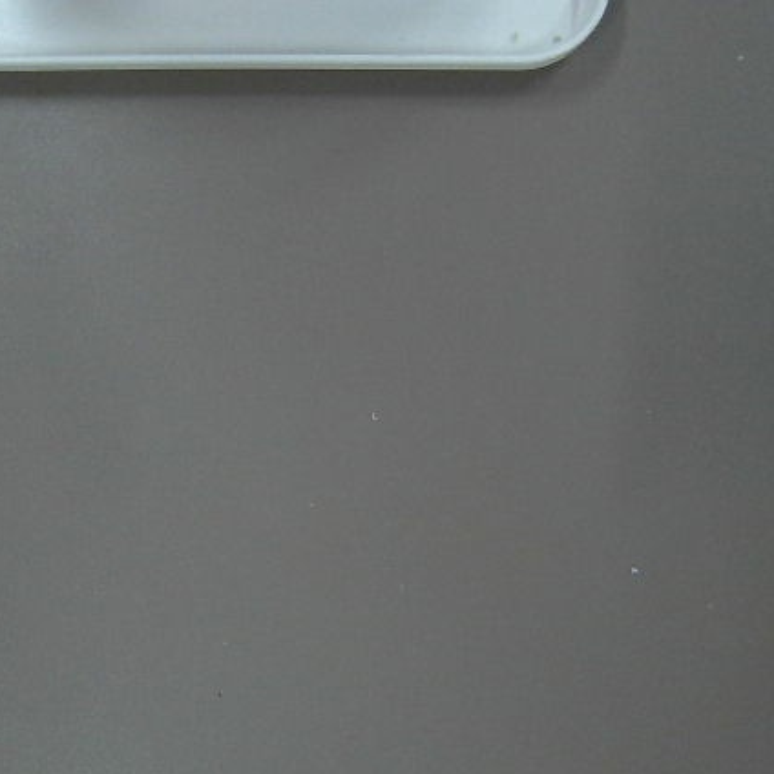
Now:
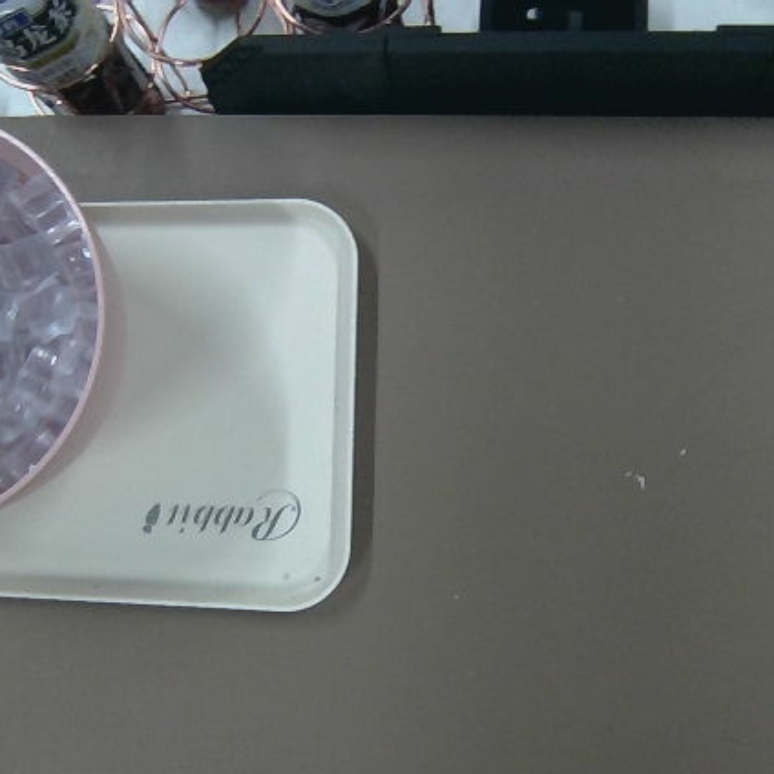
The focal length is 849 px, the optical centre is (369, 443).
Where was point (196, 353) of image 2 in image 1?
out of view
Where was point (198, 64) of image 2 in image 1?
out of view
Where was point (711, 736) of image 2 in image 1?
out of view
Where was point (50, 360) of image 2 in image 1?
out of view
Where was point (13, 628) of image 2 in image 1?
[125, 123]
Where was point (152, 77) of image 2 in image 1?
out of view
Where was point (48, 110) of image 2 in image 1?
out of view
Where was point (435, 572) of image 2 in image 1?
[712, 28]
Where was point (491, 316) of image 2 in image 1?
out of view
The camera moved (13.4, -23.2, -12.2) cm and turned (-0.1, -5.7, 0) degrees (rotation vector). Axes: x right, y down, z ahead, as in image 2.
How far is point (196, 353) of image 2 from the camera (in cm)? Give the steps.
Match in image 1: out of view, so can't triangulate
Estimated depth ≈ 46.3 cm
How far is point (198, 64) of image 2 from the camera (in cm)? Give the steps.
Match in image 1: out of view, so can't triangulate
Estimated depth ≈ 48.0 cm
